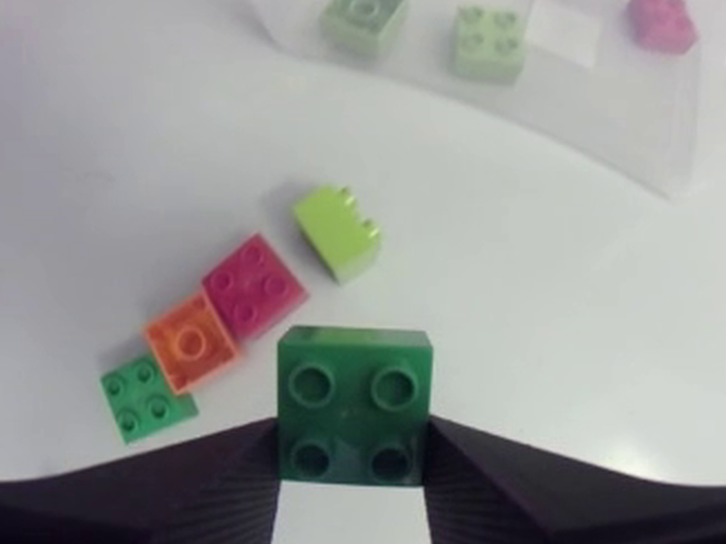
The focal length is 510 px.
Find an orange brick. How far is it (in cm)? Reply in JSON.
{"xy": [189, 338], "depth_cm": 19.7}
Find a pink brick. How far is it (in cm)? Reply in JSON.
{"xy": [254, 285], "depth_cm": 19.7}
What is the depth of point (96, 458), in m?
0.210
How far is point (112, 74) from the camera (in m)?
0.236
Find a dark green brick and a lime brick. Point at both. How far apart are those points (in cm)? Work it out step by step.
Dark green brick: pixel (358, 403), depth: about 9.6 cm
Lime brick: pixel (336, 232), depth: about 18.7 cm
Difference in the image plane: about 4.5 cm
Depth difference = 18.7 - 9.6 = 9.1 cm
Distance = sqrt(difference in the image plane^2 + depth difference^2) = sqrt(4.5^2 + 9.1^2) = 10.2 cm
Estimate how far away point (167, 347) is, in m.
0.196
